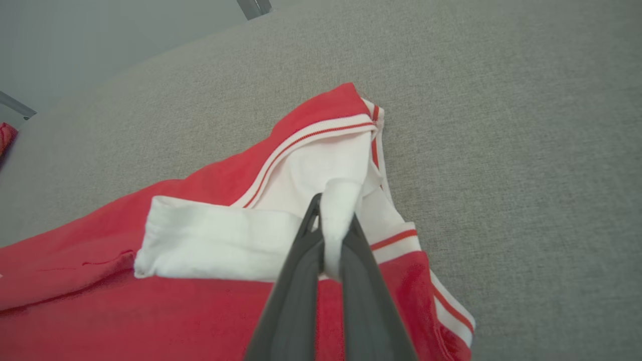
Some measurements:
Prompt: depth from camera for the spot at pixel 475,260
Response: 13.3 cm

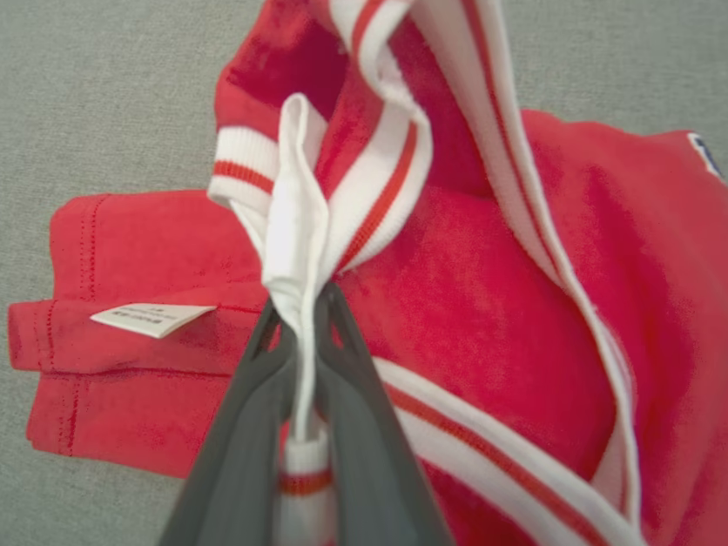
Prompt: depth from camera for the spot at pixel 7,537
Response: 16.8 cm

